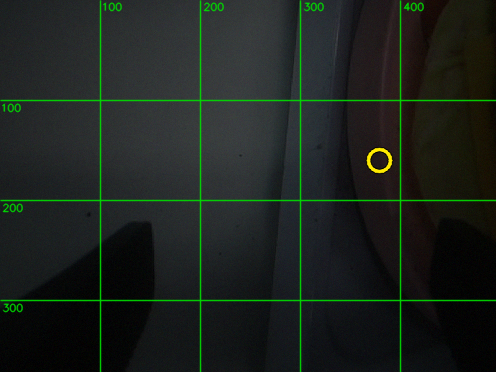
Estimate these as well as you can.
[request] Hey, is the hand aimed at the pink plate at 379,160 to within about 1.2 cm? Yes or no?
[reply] No.
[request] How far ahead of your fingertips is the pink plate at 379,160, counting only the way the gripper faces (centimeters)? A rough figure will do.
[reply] 5
